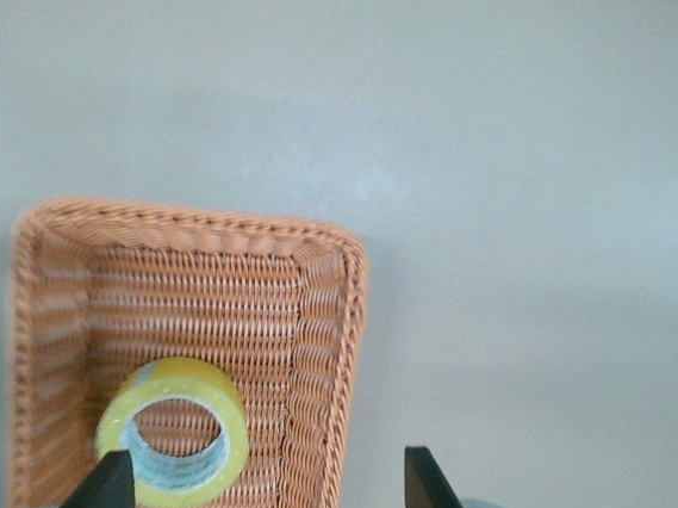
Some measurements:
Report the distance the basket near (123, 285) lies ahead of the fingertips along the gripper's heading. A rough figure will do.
Around 21 centimeters.
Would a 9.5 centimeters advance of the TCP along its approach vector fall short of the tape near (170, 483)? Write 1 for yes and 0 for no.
1
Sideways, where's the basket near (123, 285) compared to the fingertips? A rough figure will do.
13 centimeters left.
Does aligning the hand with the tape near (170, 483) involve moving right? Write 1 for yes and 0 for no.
0
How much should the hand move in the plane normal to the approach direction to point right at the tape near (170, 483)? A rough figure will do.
9 centimeters left, 12 centimeters down.
